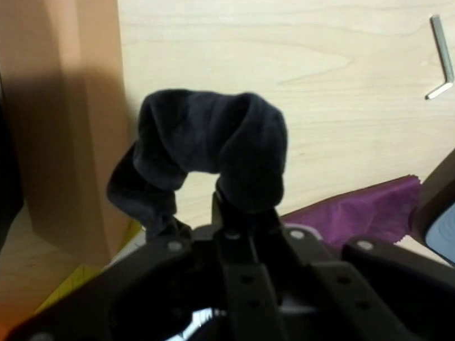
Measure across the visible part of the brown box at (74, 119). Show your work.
Real size ≈ 7.5 cm
Edge pixels: (9, 128), (130, 113)
Size in the image = √((130 − 9)² + (128 − 113)²) = 122 px
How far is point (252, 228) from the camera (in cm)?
14.2
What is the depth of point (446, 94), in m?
0.314
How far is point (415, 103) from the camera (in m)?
0.313
